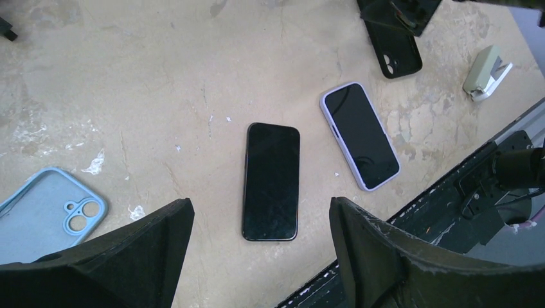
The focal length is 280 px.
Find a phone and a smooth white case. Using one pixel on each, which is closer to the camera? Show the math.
Phone: pixel (271, 181), depth ~ 34.5 cm
Smooth white case: pixel (360, 181), depth ~ 38.4 cm
Comparison: 34.5 < 38.4
Closer: phone
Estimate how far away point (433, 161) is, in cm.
44.0
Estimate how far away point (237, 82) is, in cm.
35.7
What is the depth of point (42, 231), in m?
0.271
